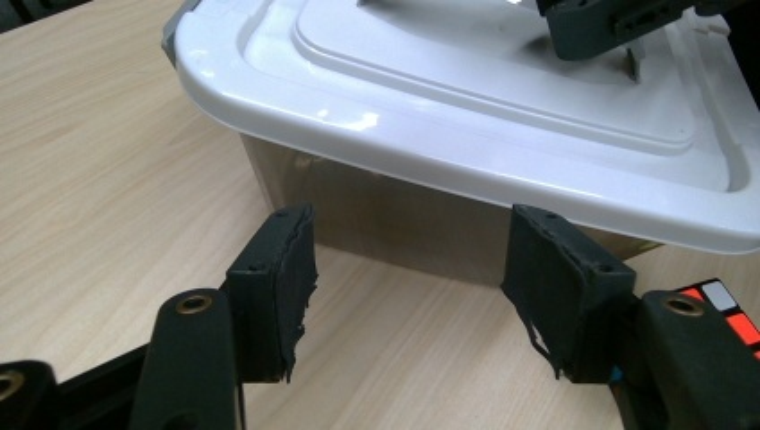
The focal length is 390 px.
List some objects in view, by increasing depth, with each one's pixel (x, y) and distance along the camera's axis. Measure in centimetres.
plastic box with white lid: [413, 129]; 15.0 cm
rubik's cube: [714, 292]; 21.1 cm

